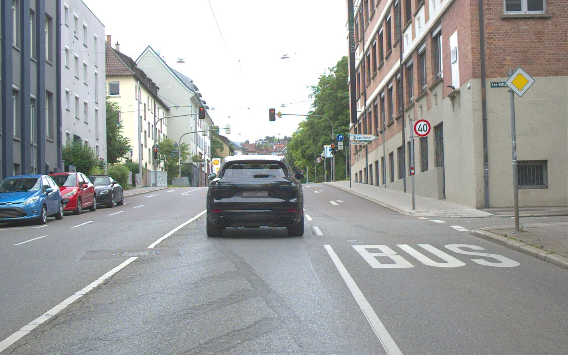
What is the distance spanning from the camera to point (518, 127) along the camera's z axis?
31.4m

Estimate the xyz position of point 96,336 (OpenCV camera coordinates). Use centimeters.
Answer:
(-164, 143, 897)

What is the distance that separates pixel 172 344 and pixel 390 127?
49907mm

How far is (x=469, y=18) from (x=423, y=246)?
16926 mm

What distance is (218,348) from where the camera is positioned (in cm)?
854

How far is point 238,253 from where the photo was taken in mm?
16806

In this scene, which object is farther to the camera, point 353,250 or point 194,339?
point 353,250

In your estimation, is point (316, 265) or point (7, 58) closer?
point (316, 265)

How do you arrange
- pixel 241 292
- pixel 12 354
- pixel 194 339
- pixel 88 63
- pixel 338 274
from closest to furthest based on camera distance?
pixel 12 354, pixel 194 339, pixel 241 292, pixel 338 274, pixel 88 63

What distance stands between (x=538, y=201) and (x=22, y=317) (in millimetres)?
23706

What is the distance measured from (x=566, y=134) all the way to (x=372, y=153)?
39240 millimetres

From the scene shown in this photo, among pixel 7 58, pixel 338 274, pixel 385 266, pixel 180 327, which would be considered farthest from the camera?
pixel 7 58

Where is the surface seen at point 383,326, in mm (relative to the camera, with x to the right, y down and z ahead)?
(946, 1411, 9427)

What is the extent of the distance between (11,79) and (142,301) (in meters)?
31.0

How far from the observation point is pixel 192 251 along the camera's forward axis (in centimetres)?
1752

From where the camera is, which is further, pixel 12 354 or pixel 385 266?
pixel 385 266

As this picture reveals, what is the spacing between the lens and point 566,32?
104 ft

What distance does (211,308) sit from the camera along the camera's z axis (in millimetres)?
10680

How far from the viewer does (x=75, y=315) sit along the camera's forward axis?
10.2 meters

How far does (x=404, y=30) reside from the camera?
51.6m

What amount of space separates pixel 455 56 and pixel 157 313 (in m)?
27.7

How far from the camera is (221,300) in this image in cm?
1125

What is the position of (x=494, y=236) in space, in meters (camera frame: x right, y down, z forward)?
(3.99, 1.17, 19.04)
